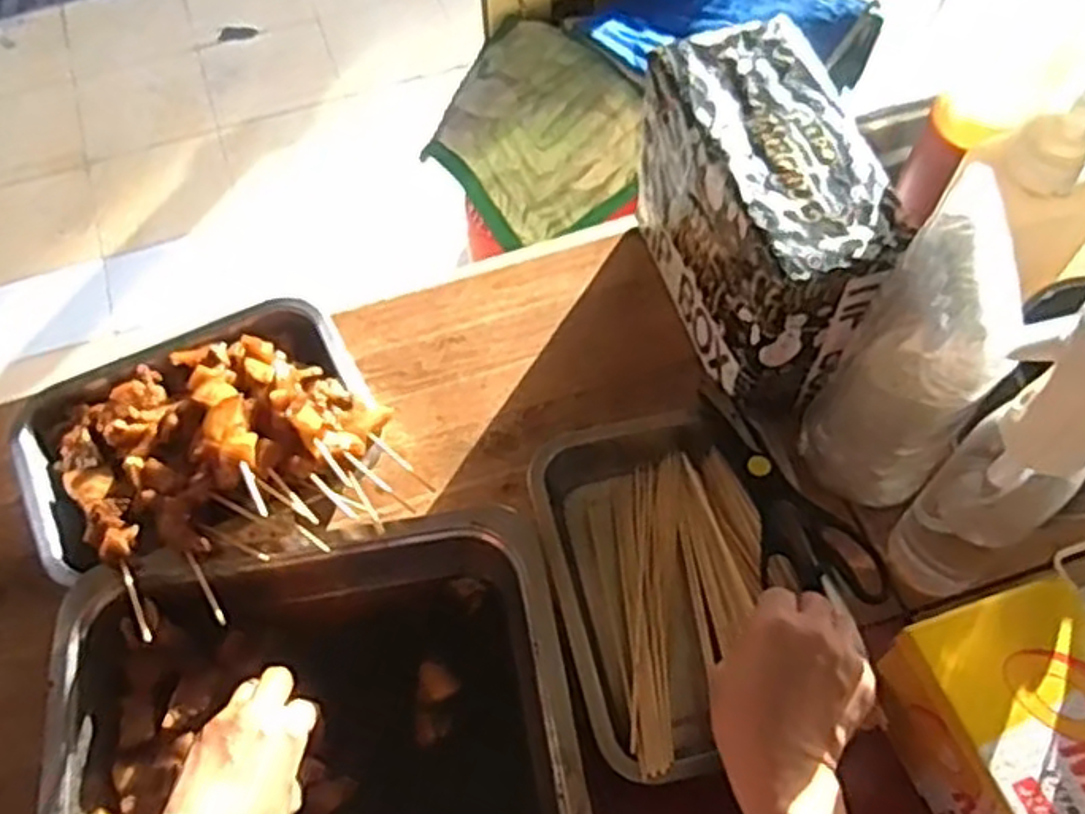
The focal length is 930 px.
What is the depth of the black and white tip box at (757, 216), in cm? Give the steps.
Endpoints: (656, 52), (813, 396)
Actual size ≈ 28.3 cm
Size in pixels = √((813 − 656)² + (396 − 52)²) = 378 px
Distance = focal length × actual size ÷ size in pixels = 930 × 28.3 ÷ 378 = 69.6 cm
